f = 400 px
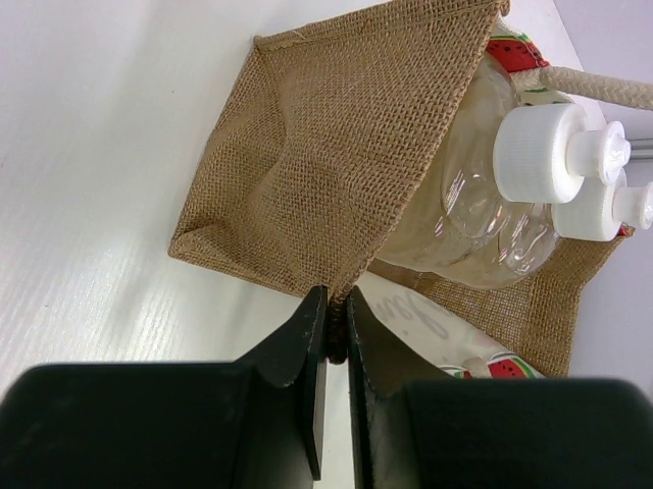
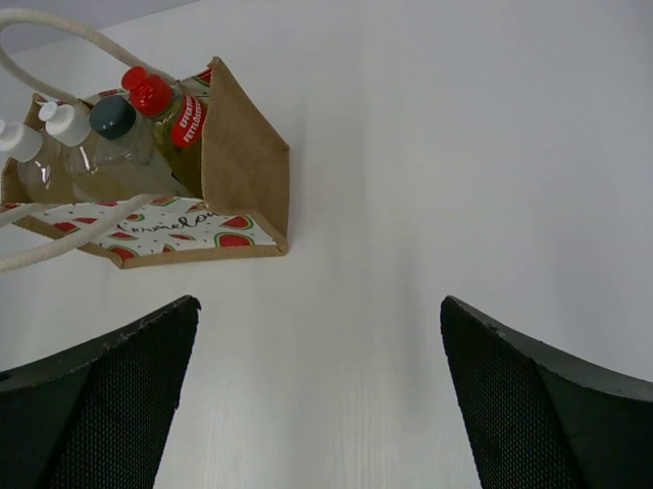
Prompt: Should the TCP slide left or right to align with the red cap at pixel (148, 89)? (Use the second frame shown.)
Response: Left

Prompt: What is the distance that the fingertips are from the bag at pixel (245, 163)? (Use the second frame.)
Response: 264 mm

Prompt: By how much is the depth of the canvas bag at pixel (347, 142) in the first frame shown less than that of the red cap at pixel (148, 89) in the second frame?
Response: 141 mm

